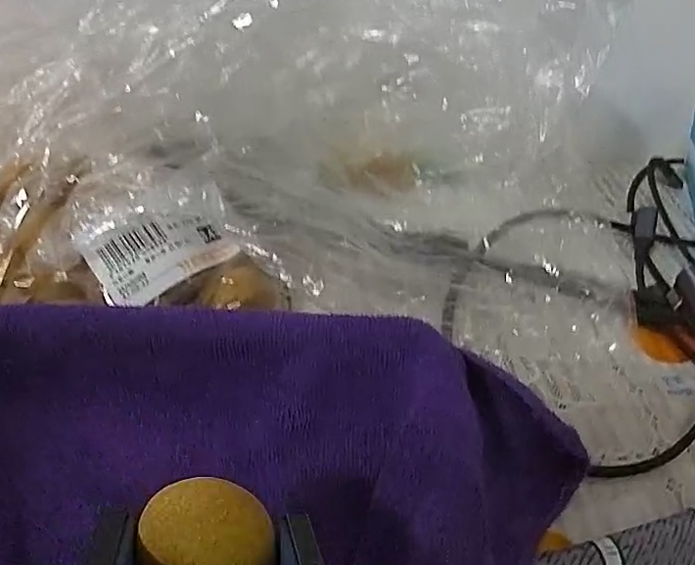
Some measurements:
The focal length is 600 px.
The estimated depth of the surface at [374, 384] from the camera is 16.4 centimetres.
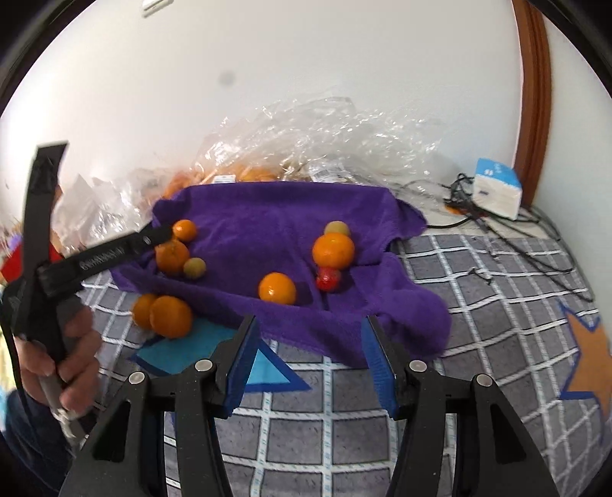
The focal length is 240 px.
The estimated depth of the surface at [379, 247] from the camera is 21.2 centimetres.
